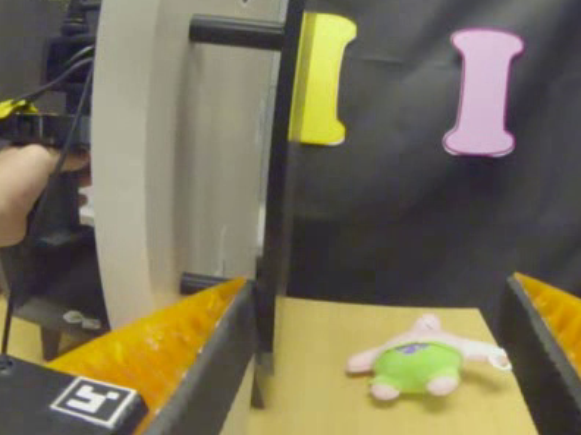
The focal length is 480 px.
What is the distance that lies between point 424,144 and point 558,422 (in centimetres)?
80.7

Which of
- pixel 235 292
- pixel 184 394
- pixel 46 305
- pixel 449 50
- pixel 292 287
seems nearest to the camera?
pixel 184 394

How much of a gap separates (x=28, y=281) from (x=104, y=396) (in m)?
0.633

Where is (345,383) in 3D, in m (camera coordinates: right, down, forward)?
(0.076, 0.318, 0.739)

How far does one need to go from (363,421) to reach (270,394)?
0.491 ft

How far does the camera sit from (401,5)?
2.503ft

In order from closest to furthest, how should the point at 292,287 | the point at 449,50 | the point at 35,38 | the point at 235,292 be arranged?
the point at 235,292 → the point at 35,38 → the point at 449,50 → the point at 292,287

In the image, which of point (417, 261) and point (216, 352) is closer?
point (216, 352)

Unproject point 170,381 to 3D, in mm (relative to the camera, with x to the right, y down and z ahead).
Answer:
(-30, 46, 107)

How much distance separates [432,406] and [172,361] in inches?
26.91

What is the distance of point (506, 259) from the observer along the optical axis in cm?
91.9

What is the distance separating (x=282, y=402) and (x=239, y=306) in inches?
24.82

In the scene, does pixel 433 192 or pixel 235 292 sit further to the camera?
pixel 433 192

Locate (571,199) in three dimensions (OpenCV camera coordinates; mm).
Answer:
(574, -15, 851)

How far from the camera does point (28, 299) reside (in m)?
0.619

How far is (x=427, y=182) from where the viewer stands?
0.868 meters

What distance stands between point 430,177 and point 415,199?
57 mm

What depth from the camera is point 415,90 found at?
80.9cm

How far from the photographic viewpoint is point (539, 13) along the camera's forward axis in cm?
72.3

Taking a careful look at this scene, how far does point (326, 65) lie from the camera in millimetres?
810

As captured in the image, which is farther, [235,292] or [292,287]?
[292,287]

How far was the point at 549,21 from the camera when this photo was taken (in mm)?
724

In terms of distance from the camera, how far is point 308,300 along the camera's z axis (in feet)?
3.139
